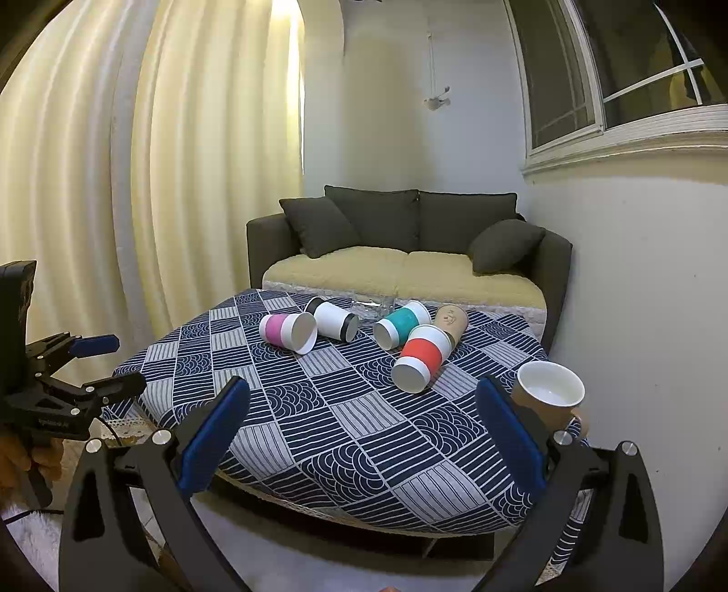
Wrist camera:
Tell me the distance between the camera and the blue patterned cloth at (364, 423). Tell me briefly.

12.8 inches.

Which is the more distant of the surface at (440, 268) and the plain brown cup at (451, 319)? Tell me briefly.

The surface at (440, 268) lies farther out.

